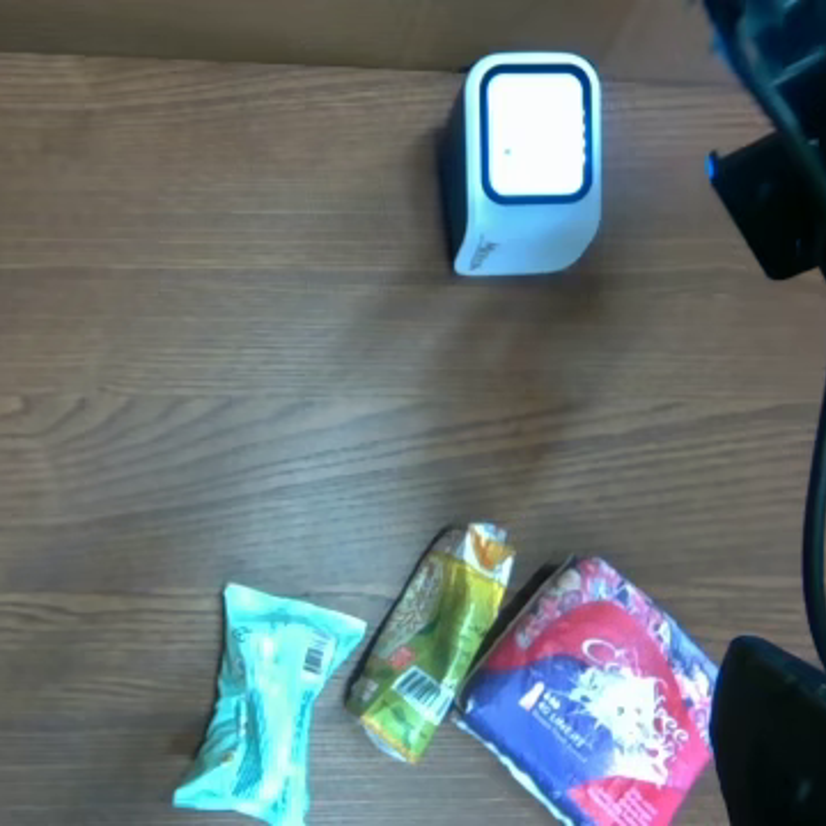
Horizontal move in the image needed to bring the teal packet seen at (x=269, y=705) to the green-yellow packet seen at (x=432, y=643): right.
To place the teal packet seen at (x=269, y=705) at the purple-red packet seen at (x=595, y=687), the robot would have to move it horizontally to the right in the image.
